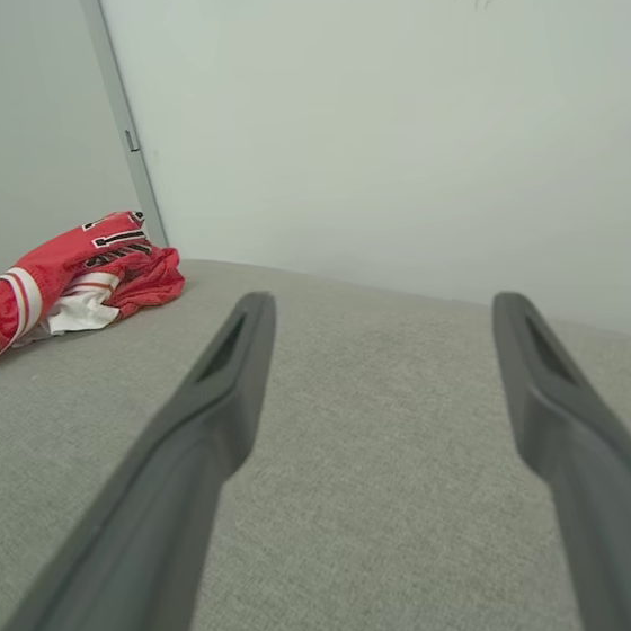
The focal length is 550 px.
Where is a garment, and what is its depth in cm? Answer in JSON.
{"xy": [96, 275], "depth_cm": 49.8}
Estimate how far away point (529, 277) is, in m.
0.646
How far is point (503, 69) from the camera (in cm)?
57.5
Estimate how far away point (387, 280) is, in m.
0.769
